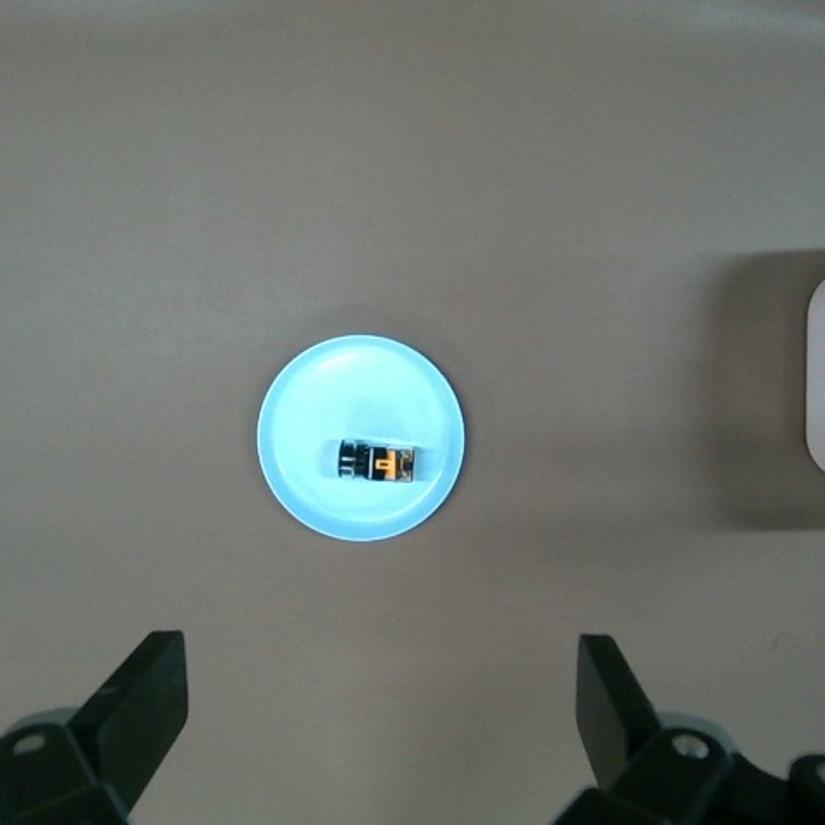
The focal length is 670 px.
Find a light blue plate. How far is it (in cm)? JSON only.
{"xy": [358, 387], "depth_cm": 60.9}
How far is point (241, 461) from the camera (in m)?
0.618
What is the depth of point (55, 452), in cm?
61.8
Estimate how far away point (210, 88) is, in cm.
58.8
